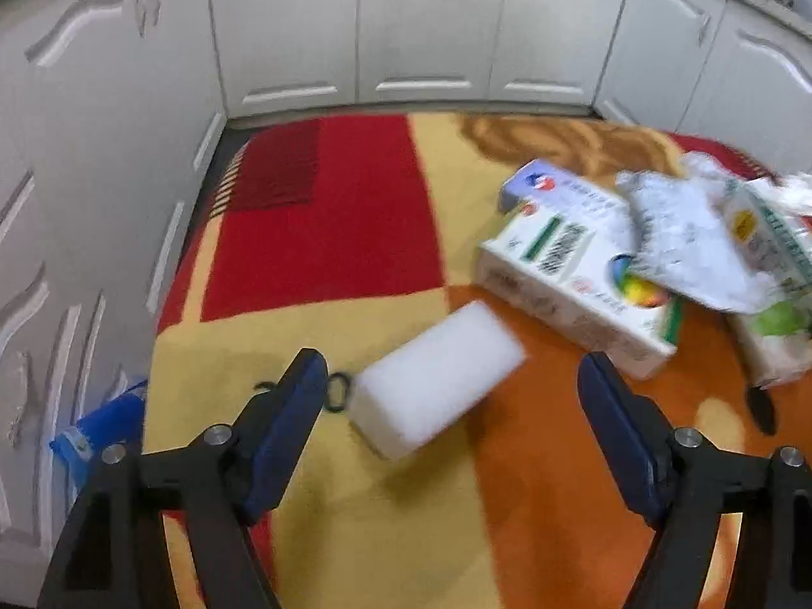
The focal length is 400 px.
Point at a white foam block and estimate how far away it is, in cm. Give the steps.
Pixel: (423, 385)
Edges: (407, 343), (460, 416)
Size in the image = √((460 - 407)² + (416 - 343)²) = 90 px
True size ≈ 3.0 cm
Distance = focal length × true size / size in the image = 400 × 3.0 / 90 = 13.3 cm
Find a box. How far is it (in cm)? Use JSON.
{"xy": [548, 263], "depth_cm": 17.8}
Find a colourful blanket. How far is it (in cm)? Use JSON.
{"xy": [495, 551], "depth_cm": 11.7}
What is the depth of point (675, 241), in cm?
16.9
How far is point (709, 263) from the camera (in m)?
0.163
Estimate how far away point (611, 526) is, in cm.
12.3
